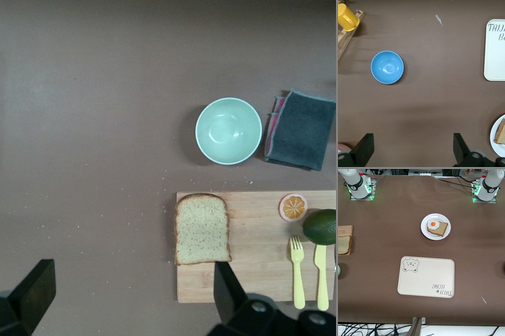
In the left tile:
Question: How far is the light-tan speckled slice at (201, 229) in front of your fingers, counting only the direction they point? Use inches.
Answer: about 14.0 in

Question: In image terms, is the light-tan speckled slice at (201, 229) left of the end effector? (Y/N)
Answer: N

